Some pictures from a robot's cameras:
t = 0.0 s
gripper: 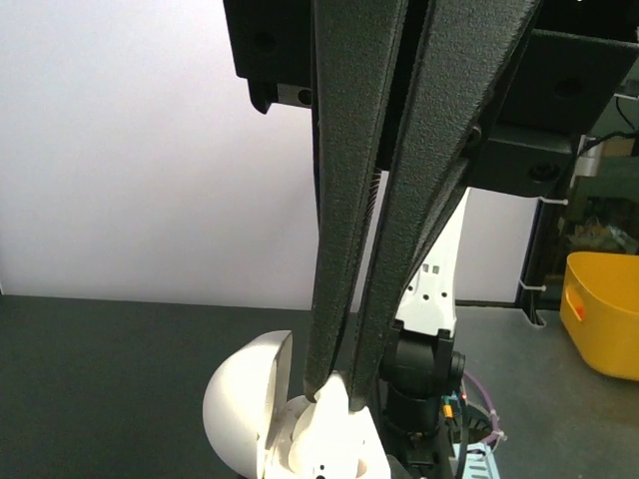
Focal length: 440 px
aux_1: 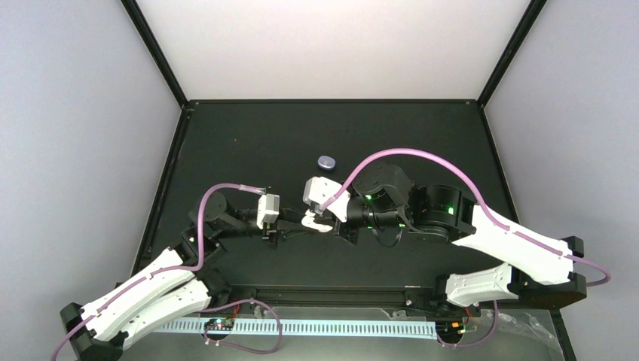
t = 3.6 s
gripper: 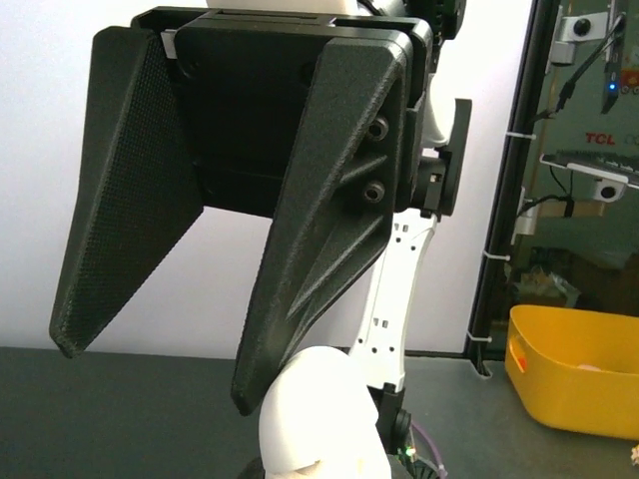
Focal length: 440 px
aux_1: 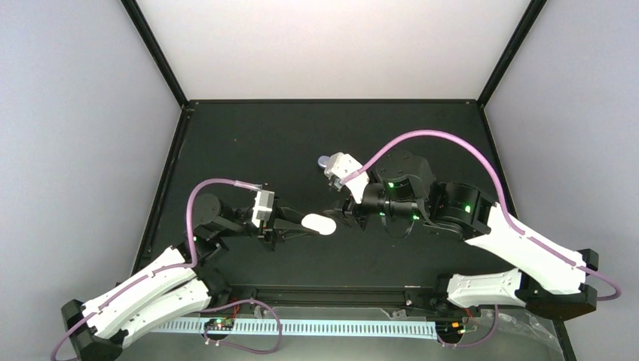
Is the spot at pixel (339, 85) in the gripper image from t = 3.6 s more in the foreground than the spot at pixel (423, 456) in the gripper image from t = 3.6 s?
yes
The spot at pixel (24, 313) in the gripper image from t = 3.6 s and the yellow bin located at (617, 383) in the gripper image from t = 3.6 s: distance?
95.6 cm
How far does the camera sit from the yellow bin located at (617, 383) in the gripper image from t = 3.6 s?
58.1 cm
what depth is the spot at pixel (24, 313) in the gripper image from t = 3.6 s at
77.5 cm
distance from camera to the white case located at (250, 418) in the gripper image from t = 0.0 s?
8.2 cm
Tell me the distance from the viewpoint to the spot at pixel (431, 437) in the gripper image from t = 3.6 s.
60.2 cm
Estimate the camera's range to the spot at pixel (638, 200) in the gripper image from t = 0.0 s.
261.8 cm
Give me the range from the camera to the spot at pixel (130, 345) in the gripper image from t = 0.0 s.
66.2 cm
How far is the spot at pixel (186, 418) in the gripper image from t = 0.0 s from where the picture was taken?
53.1 cm
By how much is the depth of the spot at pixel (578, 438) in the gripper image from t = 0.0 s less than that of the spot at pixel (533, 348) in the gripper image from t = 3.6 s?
12.5 cm
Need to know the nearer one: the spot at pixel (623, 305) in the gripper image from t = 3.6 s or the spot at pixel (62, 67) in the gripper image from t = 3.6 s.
the spot at pixel (62, 67) in the gripper image from t = 3.6 s
